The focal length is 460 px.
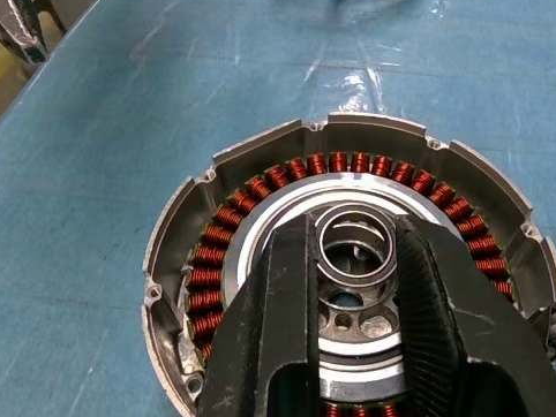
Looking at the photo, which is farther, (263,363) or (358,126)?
(358,126)

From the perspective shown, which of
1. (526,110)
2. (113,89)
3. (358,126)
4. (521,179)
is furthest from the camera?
(113,89)

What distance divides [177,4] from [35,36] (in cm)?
16.8

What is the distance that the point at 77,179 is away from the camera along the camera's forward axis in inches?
6.78

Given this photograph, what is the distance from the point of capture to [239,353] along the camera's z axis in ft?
0.213

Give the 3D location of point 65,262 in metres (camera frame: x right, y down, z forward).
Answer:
(-0.069, 0.017, 0.152)

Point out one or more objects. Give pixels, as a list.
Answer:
- small metal ring [355, 243]

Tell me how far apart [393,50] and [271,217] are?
13.5 centimetres

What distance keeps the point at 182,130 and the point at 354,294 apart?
11.3 centimetres

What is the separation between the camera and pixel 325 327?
0.092 meters

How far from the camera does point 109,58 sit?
0.705 ft

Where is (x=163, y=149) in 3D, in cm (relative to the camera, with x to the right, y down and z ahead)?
(-4.4, -2.3, 17.8)

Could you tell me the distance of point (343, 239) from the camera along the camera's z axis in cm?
11.0

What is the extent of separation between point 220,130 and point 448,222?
0.333 feet

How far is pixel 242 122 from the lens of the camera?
0.183 meters

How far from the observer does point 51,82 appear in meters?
0.208

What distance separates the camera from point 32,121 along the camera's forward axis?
7.62 inches

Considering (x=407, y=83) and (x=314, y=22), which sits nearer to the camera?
(x=407, y=83)
